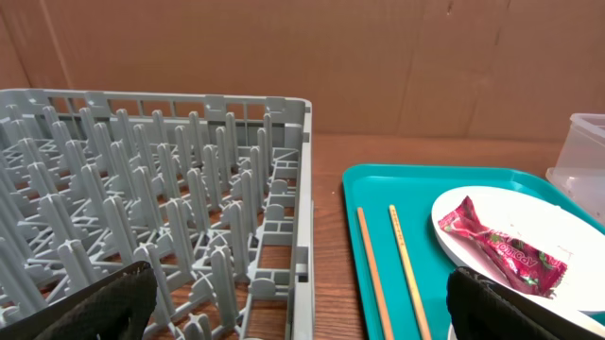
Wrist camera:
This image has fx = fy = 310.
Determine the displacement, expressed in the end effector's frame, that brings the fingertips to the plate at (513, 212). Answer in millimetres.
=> Right: 268 mm, down: 147 mm, forward: 255 mm.
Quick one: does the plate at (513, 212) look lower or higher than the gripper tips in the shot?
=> Higher.
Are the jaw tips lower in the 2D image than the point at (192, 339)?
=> No.
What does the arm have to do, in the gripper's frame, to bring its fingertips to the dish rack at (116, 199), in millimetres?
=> Left: 152 mm, down: 59 mm, forward: 142 mm.
